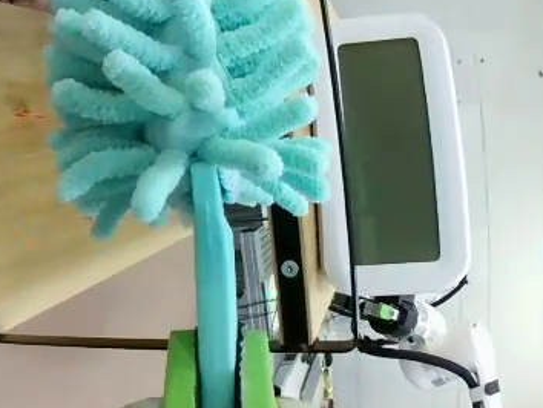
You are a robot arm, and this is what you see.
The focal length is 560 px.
what is distance of the spot located at (9,186) to the camera
30.6 centimetres

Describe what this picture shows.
A fluffy teal duster is held up near a wooden surface with dark edges, with a white device with a dark grey screen, some cables and a white robot arm part in view.

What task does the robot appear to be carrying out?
Dusting or handling a duster

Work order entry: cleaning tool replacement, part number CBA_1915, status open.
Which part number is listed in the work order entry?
CBA_1915

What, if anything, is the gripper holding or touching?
The gripper is holding the teal handle of a fluffy duster.

